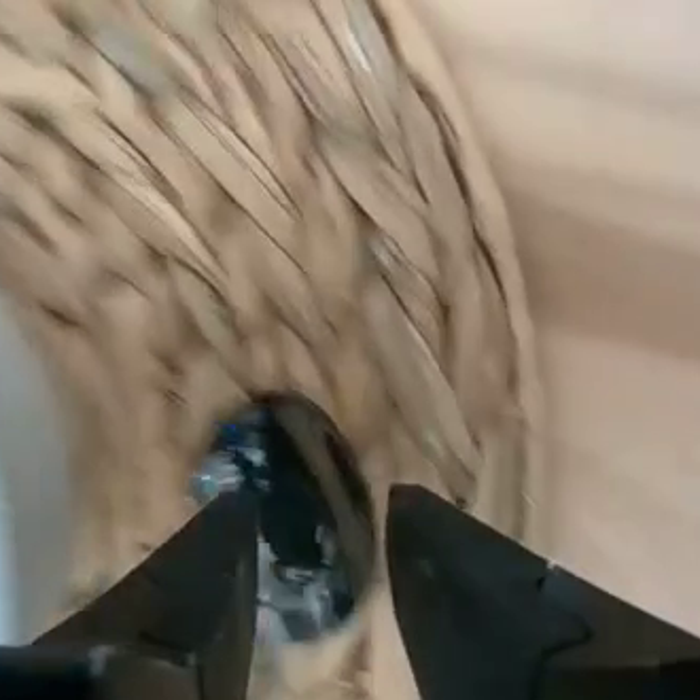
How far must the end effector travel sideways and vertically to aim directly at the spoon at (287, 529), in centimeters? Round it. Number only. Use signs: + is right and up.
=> -1, -3
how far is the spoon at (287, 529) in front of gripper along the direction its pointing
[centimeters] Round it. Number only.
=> 4
